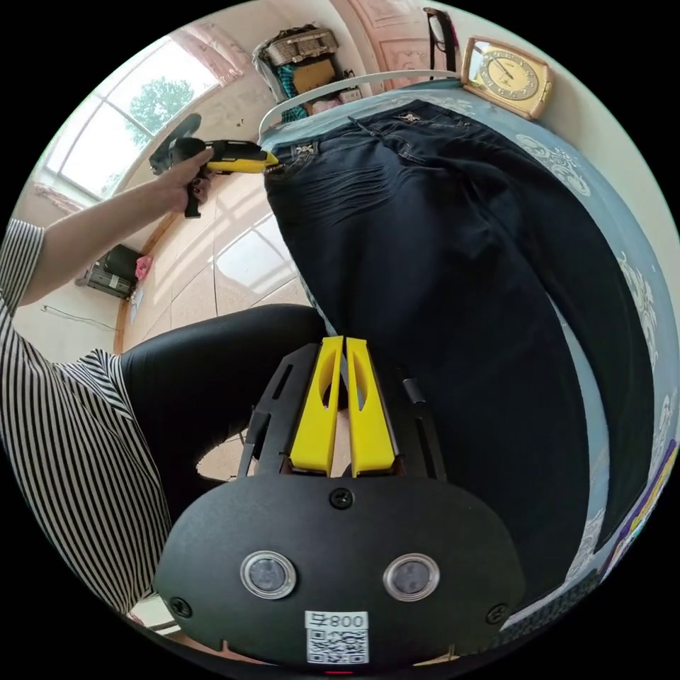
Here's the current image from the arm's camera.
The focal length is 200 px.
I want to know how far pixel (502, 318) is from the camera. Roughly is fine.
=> about 16 cm
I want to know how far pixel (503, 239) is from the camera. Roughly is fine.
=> about 17 cm
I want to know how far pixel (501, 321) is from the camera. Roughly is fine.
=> about 16 cm
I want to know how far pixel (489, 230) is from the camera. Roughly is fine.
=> about 18 cm
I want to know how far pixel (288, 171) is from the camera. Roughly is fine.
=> about 26 cm
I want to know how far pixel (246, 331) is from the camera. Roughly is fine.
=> about 21 cm
